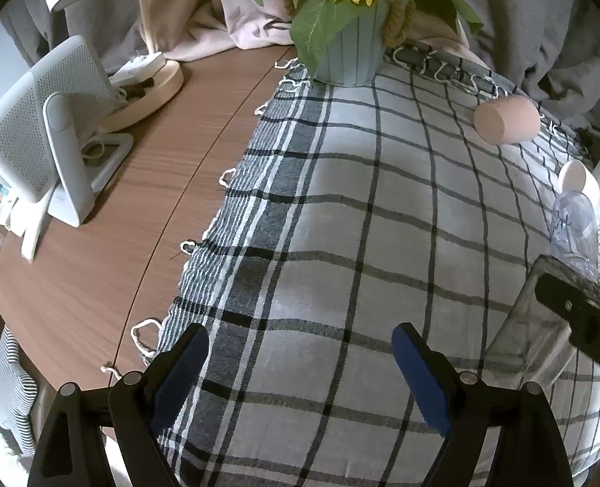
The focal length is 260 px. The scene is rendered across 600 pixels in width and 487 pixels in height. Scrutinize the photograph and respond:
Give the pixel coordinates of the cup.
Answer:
(534, 328)

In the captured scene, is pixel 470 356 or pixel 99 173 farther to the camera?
pixel 99 173

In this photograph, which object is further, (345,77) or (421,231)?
(345,77)

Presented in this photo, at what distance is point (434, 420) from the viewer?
0.060 metres

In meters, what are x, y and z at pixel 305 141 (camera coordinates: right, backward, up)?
(0.005, -0.250, 0.104)

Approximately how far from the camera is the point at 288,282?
0.614 feet

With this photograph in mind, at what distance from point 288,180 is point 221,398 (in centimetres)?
18.6

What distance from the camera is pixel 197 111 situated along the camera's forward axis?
0.967ft

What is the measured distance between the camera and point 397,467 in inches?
4.86

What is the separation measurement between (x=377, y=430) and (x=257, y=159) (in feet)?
0.831

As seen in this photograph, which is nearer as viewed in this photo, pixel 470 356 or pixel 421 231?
pixel 470 356

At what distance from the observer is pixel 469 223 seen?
20.9 centimetres

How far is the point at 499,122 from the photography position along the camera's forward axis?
226 millimetres

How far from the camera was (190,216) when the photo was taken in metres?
0.221

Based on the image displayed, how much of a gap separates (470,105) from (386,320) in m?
0.371

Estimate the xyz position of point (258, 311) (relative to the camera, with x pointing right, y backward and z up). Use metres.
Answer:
(-0.030, -0.178, -0.049)

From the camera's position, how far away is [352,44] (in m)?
0.236

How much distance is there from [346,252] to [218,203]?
12.2cm
